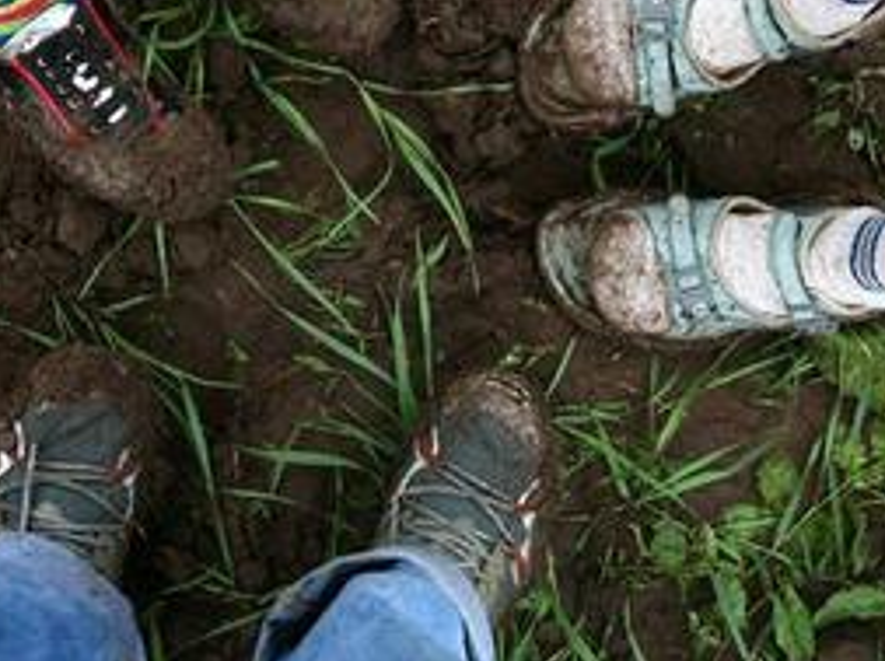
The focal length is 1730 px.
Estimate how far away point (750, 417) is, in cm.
119.5
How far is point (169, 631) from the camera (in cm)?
117.4
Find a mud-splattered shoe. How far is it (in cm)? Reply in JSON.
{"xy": [652, 36], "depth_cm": 112.7}
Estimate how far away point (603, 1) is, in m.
1.15
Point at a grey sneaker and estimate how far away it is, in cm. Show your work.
Position in the image: (477, 484)
Edge pixels: (487, 610), (494, 372)
Size in the image = √((494 − 487)² + (610 − 372)²) = 238 px
Physical size ≈ 15.5 cm
Depth = focal length × physical size ÷ size in the image = 1730 × 15.5 ÷ 238 = 112.7 cm
